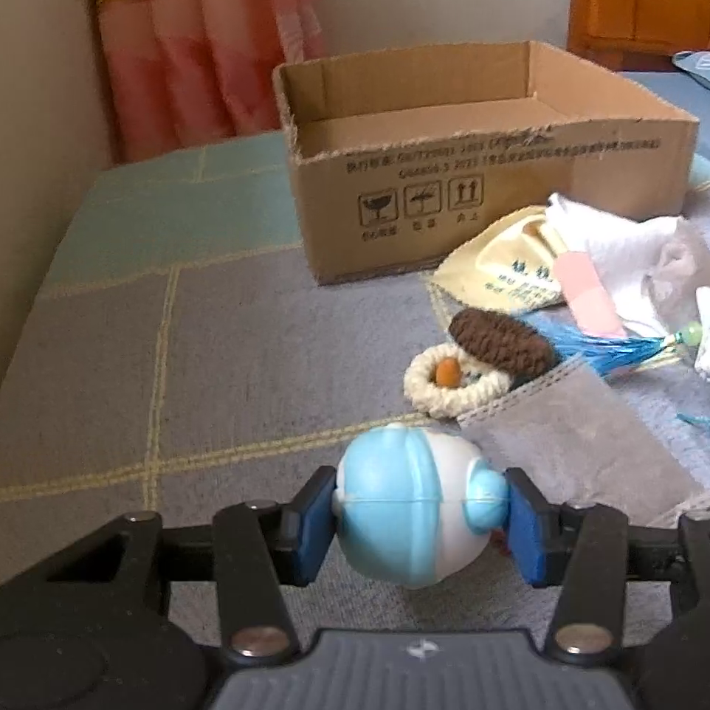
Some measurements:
measured distance the brown scrunchie at pixel (491, 337) to the blue-white ball toy at pixel (418, 497)	10.9cm
object width the blue-white ball toy at pixel (418, 497)	4.2cm
the blue-white ball toy at pixel (418, 497) observed depth	12.7cm
